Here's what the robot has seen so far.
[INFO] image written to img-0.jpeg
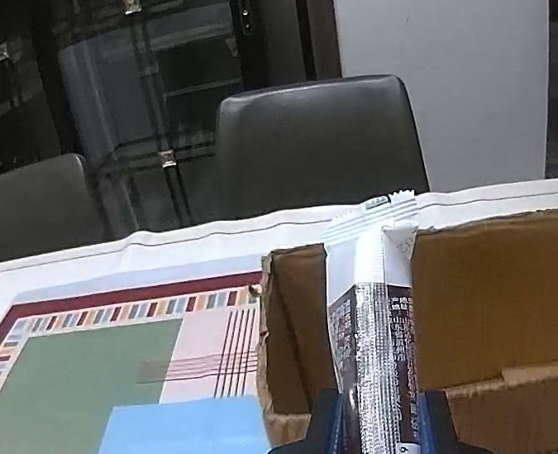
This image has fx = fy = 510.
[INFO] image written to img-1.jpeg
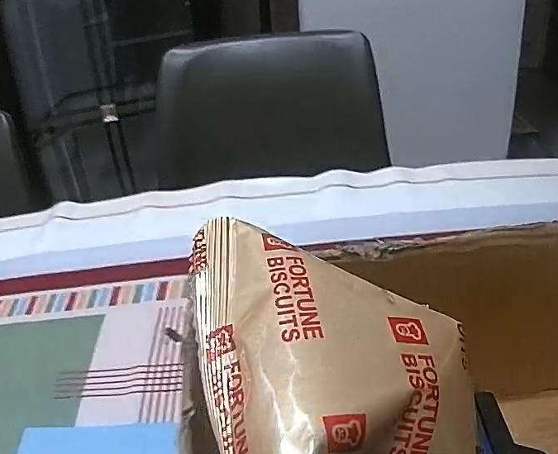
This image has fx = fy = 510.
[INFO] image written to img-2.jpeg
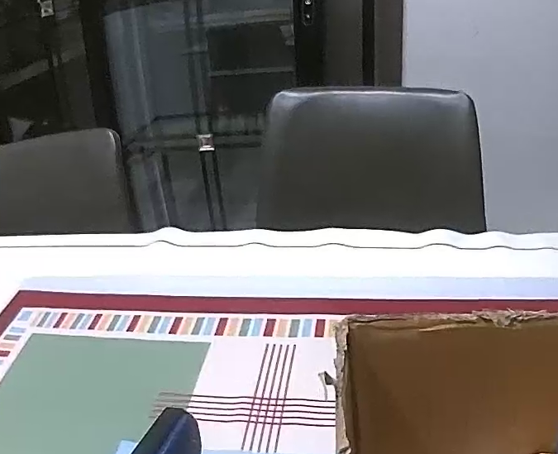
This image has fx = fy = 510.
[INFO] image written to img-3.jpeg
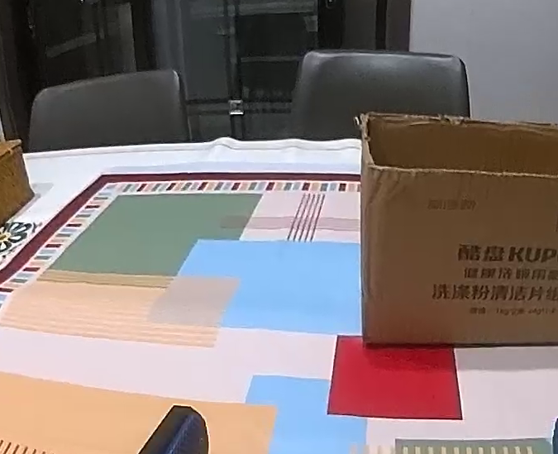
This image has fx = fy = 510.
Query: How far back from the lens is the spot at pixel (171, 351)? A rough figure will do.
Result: approximately 0.4 metres
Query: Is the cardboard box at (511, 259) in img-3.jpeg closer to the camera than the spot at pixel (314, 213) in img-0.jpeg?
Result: yes
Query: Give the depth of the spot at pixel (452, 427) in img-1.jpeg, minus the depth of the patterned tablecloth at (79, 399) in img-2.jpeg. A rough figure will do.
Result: -0.3 metres
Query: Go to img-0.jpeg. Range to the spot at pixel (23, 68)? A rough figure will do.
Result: approximately 1.5 metres
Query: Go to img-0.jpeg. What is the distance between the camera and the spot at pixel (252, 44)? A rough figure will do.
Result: approximately 1.4 metres
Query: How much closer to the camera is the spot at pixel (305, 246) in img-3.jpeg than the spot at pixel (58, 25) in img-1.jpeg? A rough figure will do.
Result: 0.8 metres
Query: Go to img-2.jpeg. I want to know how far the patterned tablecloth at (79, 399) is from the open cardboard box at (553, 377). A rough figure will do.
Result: approximately 0.4 metres
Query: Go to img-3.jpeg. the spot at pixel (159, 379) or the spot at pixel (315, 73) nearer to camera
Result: the spot at pixel (159, 379)
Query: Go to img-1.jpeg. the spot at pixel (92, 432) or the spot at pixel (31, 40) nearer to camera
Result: the spot at pixel (92, 432)
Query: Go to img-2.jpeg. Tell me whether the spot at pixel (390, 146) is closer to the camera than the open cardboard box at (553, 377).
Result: no
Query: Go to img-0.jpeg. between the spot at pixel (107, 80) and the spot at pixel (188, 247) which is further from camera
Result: the spot at pixel (107, 80)
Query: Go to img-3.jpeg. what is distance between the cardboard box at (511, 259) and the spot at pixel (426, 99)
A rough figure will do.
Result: approximately 0.8 metres
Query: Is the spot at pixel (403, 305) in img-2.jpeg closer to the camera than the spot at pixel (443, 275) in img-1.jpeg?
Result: no
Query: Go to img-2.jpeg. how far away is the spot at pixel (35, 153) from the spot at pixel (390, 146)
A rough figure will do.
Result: approximately 0.6 metres
